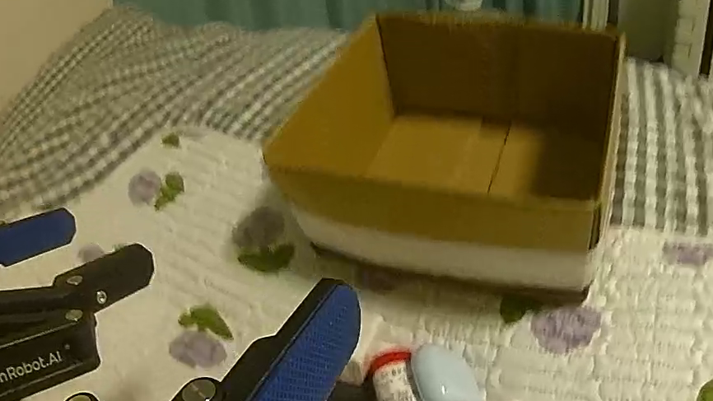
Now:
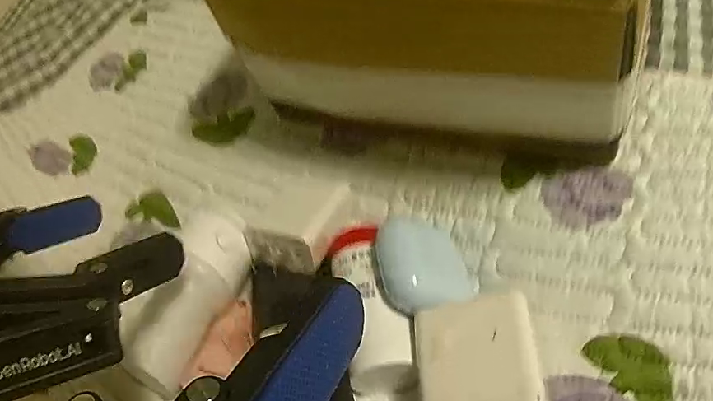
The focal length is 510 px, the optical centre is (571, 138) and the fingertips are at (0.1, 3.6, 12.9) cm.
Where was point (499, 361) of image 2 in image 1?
out of view
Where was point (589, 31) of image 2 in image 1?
[565, 222]
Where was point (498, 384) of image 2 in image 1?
out of view
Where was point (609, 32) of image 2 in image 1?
[580, 222]
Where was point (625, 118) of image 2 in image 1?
[594, 271]
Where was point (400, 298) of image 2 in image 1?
out of view
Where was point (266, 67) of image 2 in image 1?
[309, 220]
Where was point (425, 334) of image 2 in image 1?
out of view
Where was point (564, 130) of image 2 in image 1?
[547, 283]
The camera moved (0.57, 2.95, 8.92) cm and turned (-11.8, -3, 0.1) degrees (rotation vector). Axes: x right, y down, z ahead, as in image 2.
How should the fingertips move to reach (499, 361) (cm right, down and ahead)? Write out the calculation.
In image 1: out of view, so can't triangulate
Estimated depth: about 17.8 cm
Right of the camera: about -2.7 cm
Down from the camera: about 8.4 cm
From the fingertips = (right, down, depth) - fingertips = (-2.7, 8.4, 17.8) - (0.1, 3.6, 12.9) = (-2.8, 4.8, 4.9) cm
Is that point where the fingertips would close? no
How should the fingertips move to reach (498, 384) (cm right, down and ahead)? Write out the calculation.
In image 1: out of view, so can't triangulate
Estimated depth: about 17.1 cm
Right of the camera: about -2.7 cm
Down from the camera: about 9.1 cm
From the fingertips = (right, down, depth) - fingertips = (-2.7, 9.1, 17.1) - (0.1, 3.6, 12.9) = (-2.8, 5.5, 4.2) cm
Is that point where the fingertips would close? no
